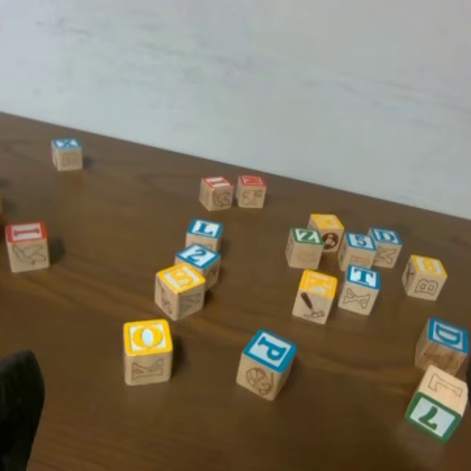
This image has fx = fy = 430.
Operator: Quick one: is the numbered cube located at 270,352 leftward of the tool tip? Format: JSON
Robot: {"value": false}
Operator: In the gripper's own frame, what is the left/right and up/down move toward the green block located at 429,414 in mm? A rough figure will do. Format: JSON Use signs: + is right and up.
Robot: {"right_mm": 118, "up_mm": -157}
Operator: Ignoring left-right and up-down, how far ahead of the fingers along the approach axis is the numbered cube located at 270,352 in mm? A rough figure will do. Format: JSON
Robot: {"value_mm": 153}
